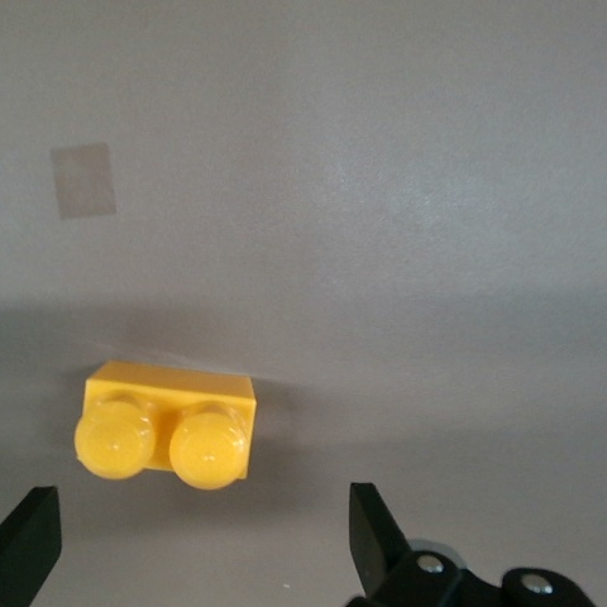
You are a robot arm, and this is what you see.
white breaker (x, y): no white breaker in view
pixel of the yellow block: <168, 436>
